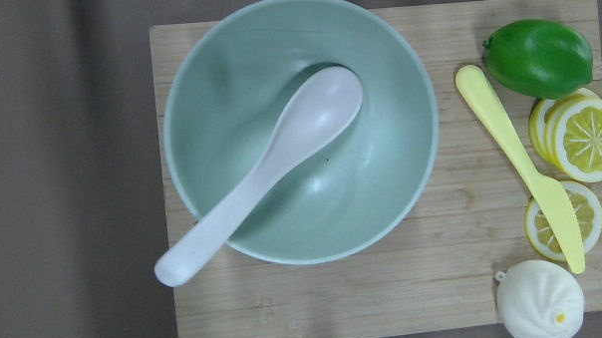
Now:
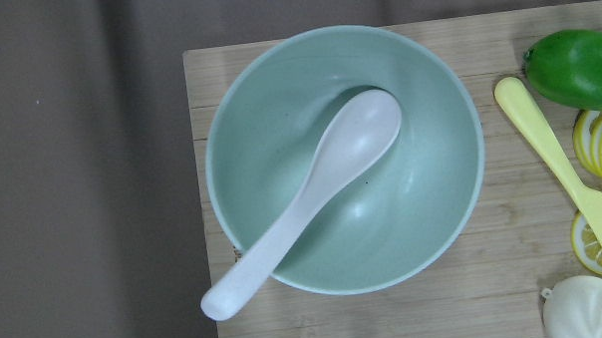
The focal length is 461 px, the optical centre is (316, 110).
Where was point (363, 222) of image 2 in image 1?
[322, 197]
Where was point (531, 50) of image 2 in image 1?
[491, 38]
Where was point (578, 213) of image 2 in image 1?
[532, 199]
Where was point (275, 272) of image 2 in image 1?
[231, 240]
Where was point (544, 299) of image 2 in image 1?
[498, 282]
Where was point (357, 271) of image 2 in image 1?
[313, 243]
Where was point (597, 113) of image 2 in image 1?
[552, 102]
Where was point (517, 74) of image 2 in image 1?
[478, 62]
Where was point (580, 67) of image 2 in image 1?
[535, 55]
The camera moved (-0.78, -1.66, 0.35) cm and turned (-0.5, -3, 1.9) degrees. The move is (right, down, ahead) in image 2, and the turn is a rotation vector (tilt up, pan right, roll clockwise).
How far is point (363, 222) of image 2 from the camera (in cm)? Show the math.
Match in image 1: (322, 197)
Lens distortion: small
With the camera's turn undone = (322, 197) rotated by (0.5, 3, -1.9) degrees = (349, 192)
Parallax in y = 192 - 222 = -30 px
Pixels from centre = 192 - 110 = 82 px
Depth = (focal length * move down - pixels from centre * move ahead) / parallax = (461 * (-1.66) - 82 * 0.35) / (-30) = (-765.26 - 28.7) / (-30) = -793.96 / (-30) = 26.5 cm
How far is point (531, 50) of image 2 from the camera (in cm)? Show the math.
Match in image 1: (491, 38)
Lens distortion: small
With the camera's turn undone = (491, 38) rotated by (0.5, 3, -1.9) degrees = (517, 26)
Parallax in y = 26 - 50 = -24 px
Pixels from centre = 26 - 110 = -84 px
Depth = (focal length * move down - pixels from centre * move ahead) / parallax = (461 * (-1.66) - (-84) * 0.35) / (-24) = (-765.26 - (-29.4)) / (-24) = -735.86 / (-24) = 30.7 cm
